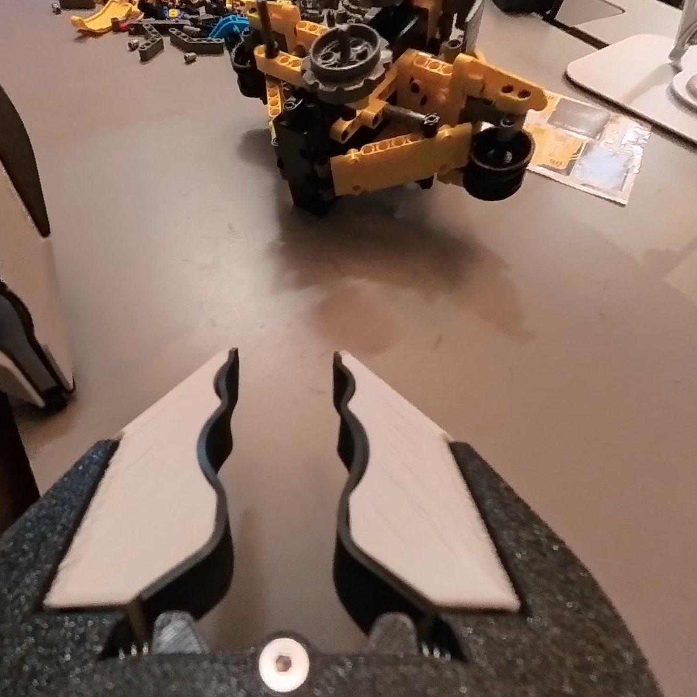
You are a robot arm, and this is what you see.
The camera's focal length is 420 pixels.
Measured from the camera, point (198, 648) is 52 millimeters away.
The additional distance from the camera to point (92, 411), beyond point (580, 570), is 106 millimeters.
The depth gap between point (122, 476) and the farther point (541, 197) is 249 millimeters.
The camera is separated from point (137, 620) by 54 millimeters.
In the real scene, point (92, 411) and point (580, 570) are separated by 186 millimeters, point to point.
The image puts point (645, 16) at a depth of 557 millimeters.
